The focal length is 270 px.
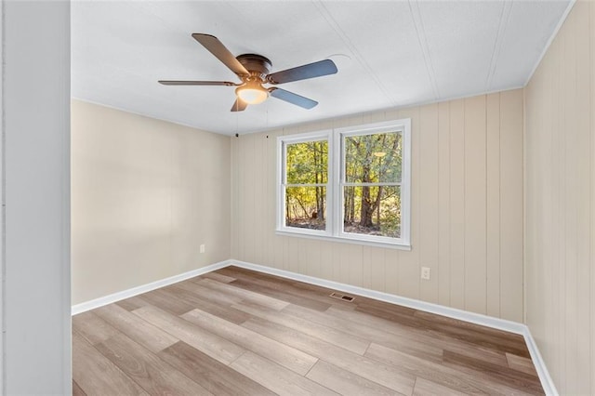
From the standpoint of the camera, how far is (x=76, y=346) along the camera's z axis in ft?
7.58

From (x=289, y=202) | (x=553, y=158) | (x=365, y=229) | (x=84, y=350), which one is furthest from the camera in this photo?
(x=289, y=202)

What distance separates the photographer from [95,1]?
4.75ft

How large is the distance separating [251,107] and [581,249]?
2.95 metres

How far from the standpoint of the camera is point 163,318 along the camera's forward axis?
2.80 m

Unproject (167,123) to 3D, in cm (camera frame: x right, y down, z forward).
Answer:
(-178, -103, 374)

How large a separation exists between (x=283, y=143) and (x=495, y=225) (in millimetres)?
2898

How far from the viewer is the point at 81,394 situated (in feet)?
5.90

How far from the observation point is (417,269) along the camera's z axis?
3.07m

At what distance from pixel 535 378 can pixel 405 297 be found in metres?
1.27

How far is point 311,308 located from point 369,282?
82 centimetres

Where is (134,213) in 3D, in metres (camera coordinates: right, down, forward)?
(-2.04, 0.19, 3.41)

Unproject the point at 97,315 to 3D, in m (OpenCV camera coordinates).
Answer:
(-2.10, 1.23, 2.85)

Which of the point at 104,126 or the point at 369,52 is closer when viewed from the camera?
the point at 369,52

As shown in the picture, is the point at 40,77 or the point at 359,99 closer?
the point at 40,77

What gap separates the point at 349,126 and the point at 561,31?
2120 mm

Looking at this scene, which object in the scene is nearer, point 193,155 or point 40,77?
point 40,77

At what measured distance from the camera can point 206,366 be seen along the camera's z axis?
2.07 meters

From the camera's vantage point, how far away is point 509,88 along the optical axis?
2.57 m

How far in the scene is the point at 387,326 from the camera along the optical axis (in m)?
2.67

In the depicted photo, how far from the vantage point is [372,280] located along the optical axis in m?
3.36

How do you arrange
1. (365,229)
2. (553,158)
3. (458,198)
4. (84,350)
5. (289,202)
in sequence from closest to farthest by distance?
1. (553,158)
2. (84,350)
3. (458,198)
4. (365,229)
5. (289,202)

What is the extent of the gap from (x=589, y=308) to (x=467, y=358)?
3.81ft
